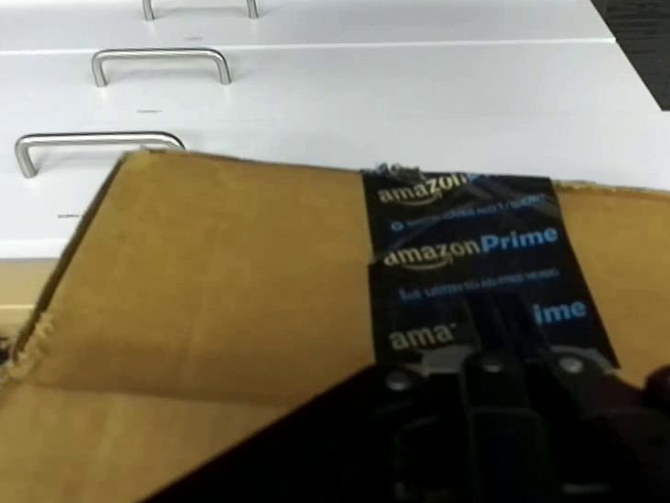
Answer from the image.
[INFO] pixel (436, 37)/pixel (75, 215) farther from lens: pixel (436, 37)
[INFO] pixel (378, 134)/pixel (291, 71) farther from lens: pixel (291, 71)
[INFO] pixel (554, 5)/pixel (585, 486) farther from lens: pixel (554, 5)
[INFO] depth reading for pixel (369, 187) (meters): 0.243
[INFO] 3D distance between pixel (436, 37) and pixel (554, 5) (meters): 0.147
